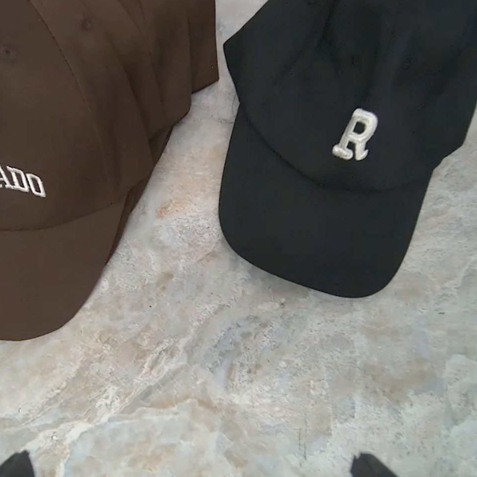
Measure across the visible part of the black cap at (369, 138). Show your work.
Physical span ≈ 20.1 cm
Opposite edges: (231, 134), (463, 141)
Span in pixels = √((463 - 231)² + (141 - 134)²) = 232 px
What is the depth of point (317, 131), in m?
0.262
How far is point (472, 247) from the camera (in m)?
0.297
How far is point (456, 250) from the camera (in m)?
0.296
